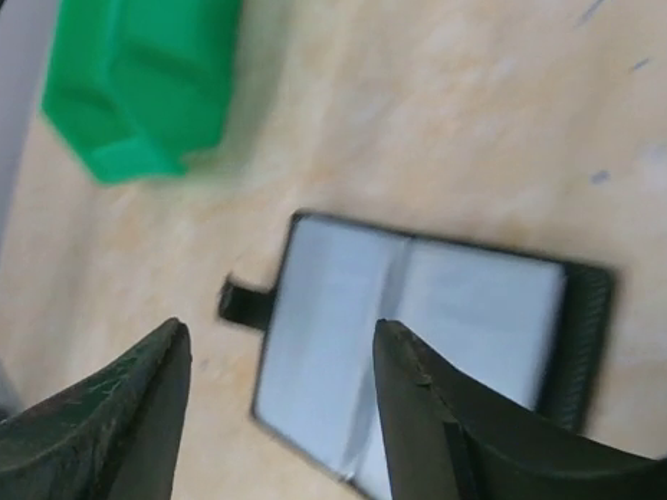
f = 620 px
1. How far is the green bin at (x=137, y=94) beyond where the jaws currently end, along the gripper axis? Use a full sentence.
Only counting the approach direction, the green bin at (x=137, y=94) is forward of the fingertip plane by 19.5cm.
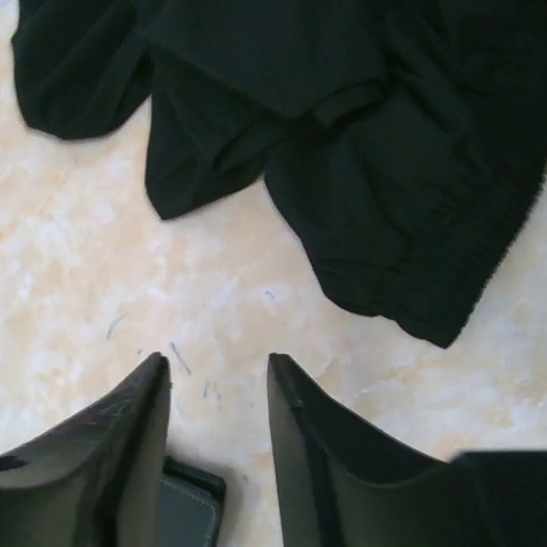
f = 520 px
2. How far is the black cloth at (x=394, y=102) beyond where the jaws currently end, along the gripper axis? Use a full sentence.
Only counting the approach direction, the black cloth at (x=394, y=102) is forward of the fingertip plane by 13.3cm.
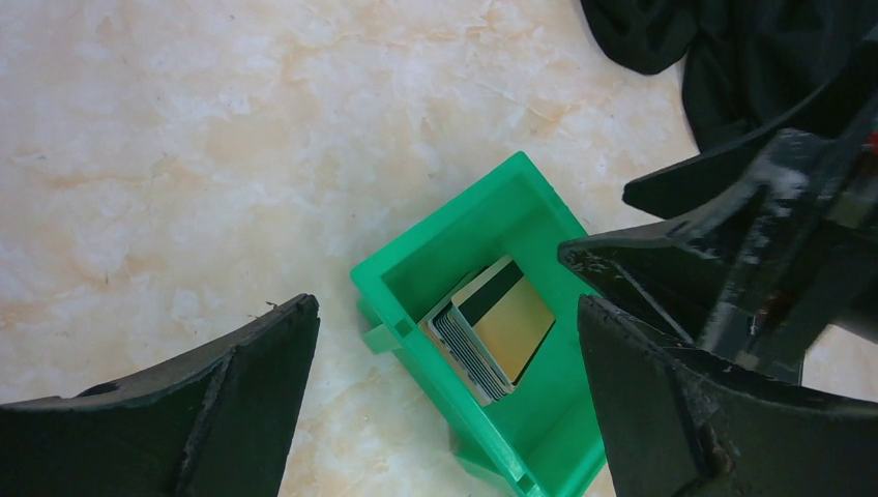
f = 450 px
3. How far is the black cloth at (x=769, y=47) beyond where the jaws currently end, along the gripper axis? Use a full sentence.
Only counting the approach direction, the black cloth at (x=769, y=47) is forward of the fingertip plane by 31.7cm.
